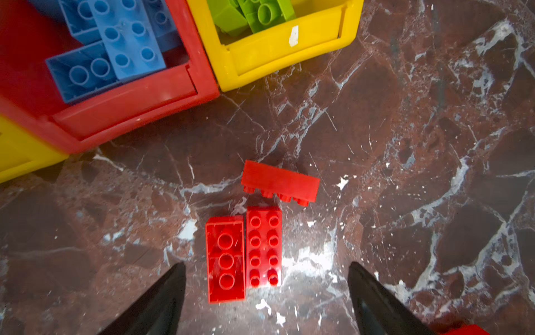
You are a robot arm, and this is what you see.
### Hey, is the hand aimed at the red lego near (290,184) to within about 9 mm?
no

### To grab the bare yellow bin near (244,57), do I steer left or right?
left

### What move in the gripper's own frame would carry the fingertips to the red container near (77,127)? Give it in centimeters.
left 13.0 cm / up 5.2 cm / forward 6.4 cm

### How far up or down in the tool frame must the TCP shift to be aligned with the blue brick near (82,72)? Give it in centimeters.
up 8.3 cm

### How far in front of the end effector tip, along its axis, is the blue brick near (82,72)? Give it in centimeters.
9.5 cm

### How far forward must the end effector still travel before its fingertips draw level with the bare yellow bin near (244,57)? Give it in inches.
3.6 in

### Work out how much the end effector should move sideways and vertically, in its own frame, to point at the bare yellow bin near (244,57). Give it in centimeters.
left 1.6 cm / up 9.2 cm

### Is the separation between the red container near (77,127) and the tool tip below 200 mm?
yes

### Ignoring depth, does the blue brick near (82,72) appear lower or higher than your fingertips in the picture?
higher

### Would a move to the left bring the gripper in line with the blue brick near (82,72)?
yes

